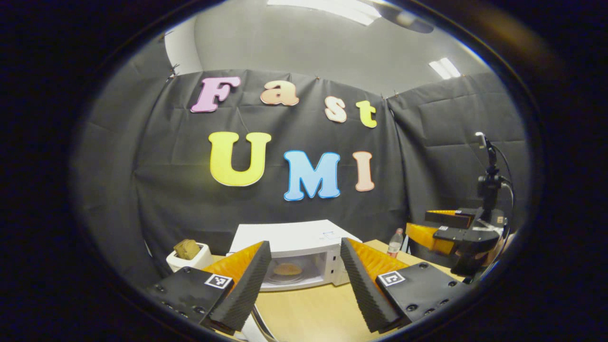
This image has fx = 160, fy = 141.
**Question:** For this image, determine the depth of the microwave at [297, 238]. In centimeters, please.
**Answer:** 47.7 cm

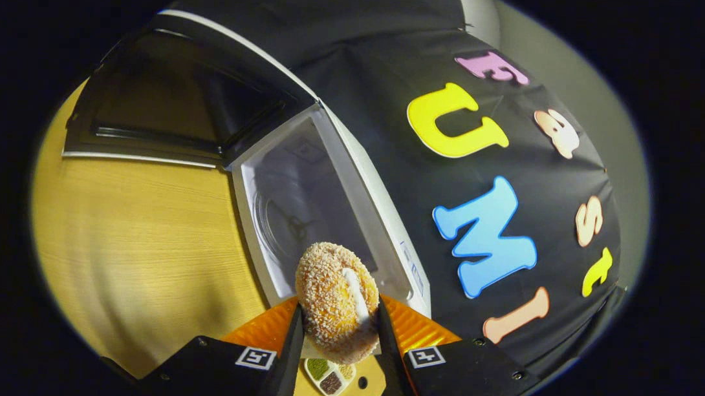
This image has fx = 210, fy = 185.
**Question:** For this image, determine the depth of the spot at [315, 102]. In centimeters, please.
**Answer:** 30.6 cm

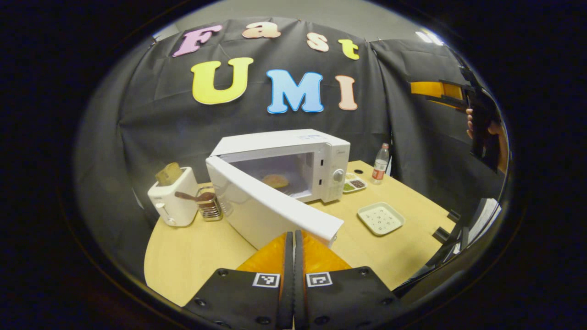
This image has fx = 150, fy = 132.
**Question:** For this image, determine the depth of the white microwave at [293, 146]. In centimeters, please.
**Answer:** 41.6 cm

